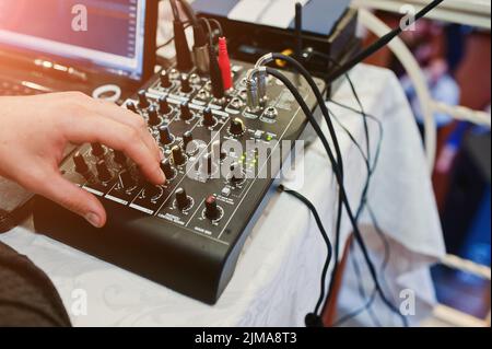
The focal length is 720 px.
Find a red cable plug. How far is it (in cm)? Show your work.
Pixel: (224, 64)
Edge pixels: (221, 37), (229, 89)
Apparent span = √((229 - 221)² + (89 - 37)²) = 53 px
Real span ≈ 5.0 cm
Distance from the camera = focal length × real span / apparent span = 720 × 5.0 / 53 = 67.9 cm
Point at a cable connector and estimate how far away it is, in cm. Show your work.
Pixel: (215, 76)
Edge pixels: (210, 46), (220, 99)
Apparent span = √((220 - 210)² + (99 - 46)²) = 54 px
Real span ≈ 5.1 cm
Distance from the camera = focal length × real span / apparent span = 720 × 5.1 / 54 = 68.0 cm
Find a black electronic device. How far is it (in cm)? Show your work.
Pixel: (191, 197)
Edge pixels: (102, 258), (296, 77)
Apparent span = √((296 - 102)² + (258 - 77)²) = 265 px
Real span ≈ 22.8 cm
Distance from the camera = focal length × real span / apparent span = 720 × 22.8 / 265 = 61.9 cm
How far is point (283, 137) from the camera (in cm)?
65.8
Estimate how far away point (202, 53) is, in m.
0.72
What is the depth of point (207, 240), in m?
0.58
